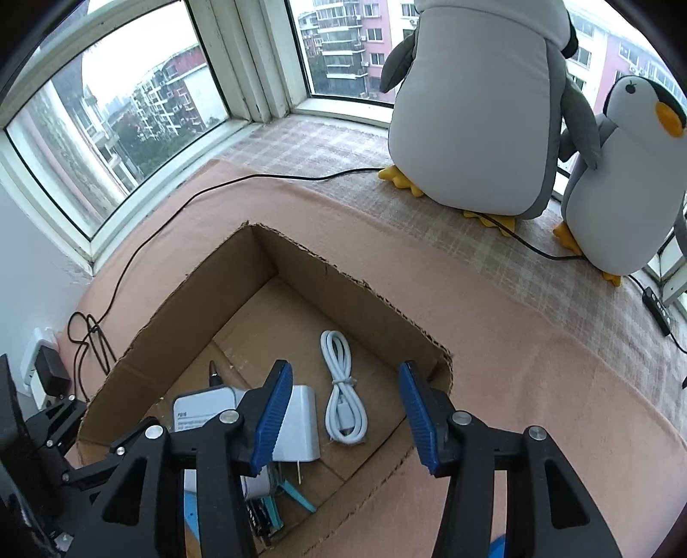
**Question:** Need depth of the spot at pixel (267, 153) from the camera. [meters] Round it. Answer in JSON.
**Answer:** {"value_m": 0.34}

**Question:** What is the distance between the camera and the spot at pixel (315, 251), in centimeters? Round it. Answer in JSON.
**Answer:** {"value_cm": 23}

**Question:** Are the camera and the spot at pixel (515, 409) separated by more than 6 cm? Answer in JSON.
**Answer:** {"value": true}

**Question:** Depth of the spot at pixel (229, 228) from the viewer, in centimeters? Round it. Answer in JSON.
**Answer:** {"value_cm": 27}

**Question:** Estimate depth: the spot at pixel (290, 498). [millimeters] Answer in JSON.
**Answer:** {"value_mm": 137}

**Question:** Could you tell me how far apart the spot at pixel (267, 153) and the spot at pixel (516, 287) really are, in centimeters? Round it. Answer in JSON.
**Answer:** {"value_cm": 37}

